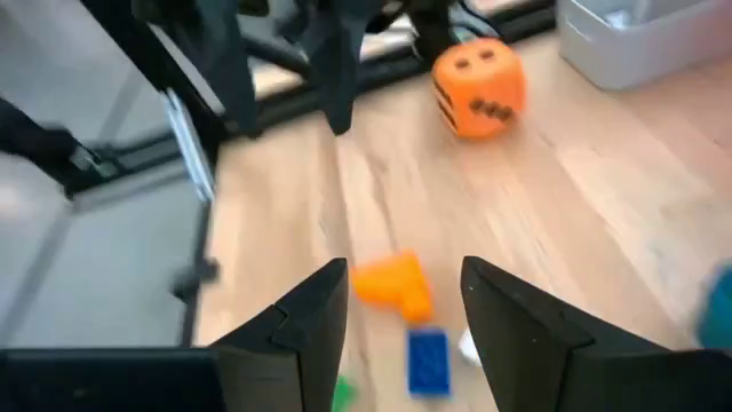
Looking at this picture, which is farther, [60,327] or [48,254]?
[48,254]

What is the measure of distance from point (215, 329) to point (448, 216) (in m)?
0.269

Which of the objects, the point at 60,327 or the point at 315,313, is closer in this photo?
the point at 315,313

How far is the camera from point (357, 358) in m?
0.323

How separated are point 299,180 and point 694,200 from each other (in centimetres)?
40.8

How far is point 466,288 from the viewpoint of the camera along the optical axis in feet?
0.328

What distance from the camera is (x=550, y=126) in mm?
415

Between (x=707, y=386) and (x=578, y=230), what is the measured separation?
338 millimetres

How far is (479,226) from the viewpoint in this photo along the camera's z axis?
36.6 centimetres

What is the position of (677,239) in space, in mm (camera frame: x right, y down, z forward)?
(260, 26, 306)

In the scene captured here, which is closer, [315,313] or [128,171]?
[315,313]

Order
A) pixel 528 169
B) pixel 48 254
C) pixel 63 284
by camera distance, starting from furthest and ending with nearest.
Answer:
pixel 48 254
pixel 63 284
pixel 528 169

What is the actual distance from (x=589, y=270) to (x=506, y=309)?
0.285m

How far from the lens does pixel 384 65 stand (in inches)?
21.27

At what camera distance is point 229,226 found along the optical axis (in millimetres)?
466

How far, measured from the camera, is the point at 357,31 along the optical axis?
17.8cm

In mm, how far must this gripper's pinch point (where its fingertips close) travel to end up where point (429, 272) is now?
251

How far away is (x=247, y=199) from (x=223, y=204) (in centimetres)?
3.7

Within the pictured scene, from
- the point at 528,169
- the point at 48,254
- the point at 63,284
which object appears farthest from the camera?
the point at 48,254

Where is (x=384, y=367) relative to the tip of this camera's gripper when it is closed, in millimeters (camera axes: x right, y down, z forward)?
(4, 116, 203)

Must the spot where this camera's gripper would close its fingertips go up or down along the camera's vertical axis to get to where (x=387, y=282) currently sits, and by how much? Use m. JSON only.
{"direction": "down", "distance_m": 0.046}

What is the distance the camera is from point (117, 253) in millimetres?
1715

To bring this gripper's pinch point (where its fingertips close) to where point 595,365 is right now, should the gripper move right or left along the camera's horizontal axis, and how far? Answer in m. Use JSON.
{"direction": "right", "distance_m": 0.022}

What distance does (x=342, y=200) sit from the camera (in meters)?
0.436

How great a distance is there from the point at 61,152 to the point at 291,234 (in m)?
0.415

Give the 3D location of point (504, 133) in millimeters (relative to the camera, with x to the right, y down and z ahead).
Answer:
(160, -87, 428)

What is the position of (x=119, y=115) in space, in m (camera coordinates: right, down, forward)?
(-1.722, -0.649, 2.543)
